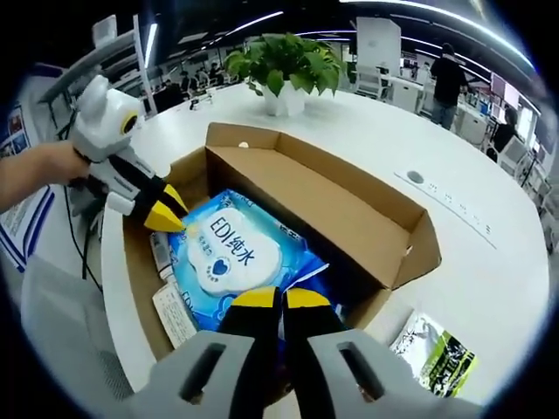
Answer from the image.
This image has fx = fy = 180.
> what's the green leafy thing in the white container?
It's a potted plant.
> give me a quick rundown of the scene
An open cardboard box holding a blue package and other items sits on a white table in an office. A hand-held gripper with yellow tips reaches in from the left, and another pair of yellow-tipped jaws is at the bottom. A leafy plant stands on the table, with desks and people in the background.
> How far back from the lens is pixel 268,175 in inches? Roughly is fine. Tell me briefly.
Looks like 8 inches.
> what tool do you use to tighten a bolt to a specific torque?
A torque wrench
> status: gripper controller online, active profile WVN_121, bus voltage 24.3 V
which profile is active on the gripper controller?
WVN_121
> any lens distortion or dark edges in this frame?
Yes, fisheye distortion with dark corners
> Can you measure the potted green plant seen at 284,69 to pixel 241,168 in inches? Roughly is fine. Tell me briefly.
Approximately 16 inches.
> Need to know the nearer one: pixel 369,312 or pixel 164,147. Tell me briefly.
Should be pixel 369,312.
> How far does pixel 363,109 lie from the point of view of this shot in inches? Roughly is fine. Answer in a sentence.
I'd estimate 24 inches.
